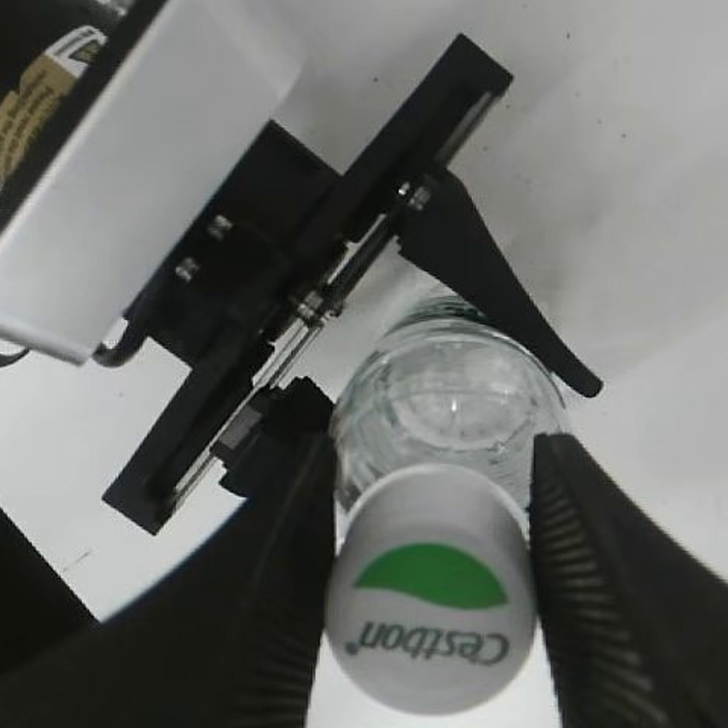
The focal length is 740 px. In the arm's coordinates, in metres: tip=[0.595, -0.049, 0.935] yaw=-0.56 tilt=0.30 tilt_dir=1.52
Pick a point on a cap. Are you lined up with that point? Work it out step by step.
Cap: at (428, 615)
Spot straight below the gripper: (436, 492)
Error right in the image ≈ 0.001 m
Error up in the image ≈ -0.013 m
Image right, in the arm's axes = (cos(yaw), sin(yaw)) = (cos(-0.56), sin(-0.56)) = (0.847, -0.531)
Image up, in the arm's axes = (-sin(yaw), cos(yaw)) = (0.531, 0.847)
Move = error right × image right + error up × image up = 0.001 × (0.847, -0.531) + (-0.013) × (0.531, 0.847) = (-0.006, -0.012) m
Target = tip + move = (0.595, -0.049) + (-0.006, -0.012) = (0.589, -0.061) m
Distance to move = √((-0.006)² + (-0.012)²) = 0.013 m
Lined up (within 0.02 m)? 0.013 < 0.02, so yes
